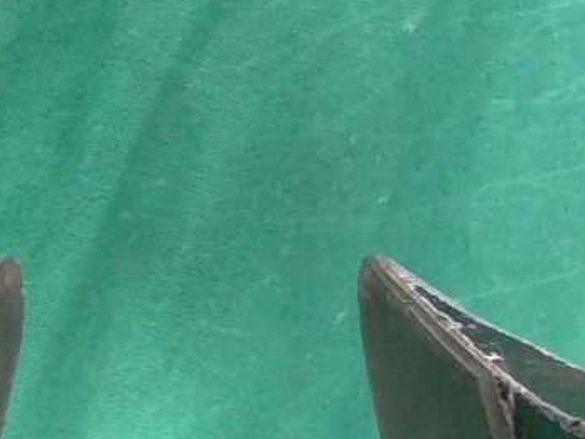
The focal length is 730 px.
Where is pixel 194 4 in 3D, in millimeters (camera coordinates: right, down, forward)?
(-27, -59, 196)

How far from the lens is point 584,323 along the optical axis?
11.02 inches

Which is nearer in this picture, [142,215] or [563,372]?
[563,372]

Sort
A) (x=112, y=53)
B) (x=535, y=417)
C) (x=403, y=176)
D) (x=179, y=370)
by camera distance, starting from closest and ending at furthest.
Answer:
(x=535, y=417) → (x=112, y=53) → (x=179, y=370) → (x=403, y=176)

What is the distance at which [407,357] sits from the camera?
0.12 metres

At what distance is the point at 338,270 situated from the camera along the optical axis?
0.773ft

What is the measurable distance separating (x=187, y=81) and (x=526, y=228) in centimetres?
13.5

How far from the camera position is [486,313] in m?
0.27

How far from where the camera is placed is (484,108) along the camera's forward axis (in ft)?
0.81

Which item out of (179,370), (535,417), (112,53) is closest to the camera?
(535,417)

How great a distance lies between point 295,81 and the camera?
0.695ft

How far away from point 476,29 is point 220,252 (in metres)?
0.11

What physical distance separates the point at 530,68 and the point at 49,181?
160 millimetres

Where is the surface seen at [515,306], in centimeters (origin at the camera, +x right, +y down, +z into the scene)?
(7.8, 3.0, 27.2)

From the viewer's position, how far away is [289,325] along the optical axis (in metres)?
0.23

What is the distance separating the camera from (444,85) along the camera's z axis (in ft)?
0.78

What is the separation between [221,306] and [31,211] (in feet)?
0.21

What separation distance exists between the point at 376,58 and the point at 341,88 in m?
0.01

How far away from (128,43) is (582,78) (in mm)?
155

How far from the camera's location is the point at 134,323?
0.21 m

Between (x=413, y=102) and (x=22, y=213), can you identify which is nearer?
(x=22, y=213)

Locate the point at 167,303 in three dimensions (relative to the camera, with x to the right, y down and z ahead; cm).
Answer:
(-3.7, 2.4, 21.3)

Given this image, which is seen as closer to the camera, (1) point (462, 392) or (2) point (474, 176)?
(1) point (462, 392)
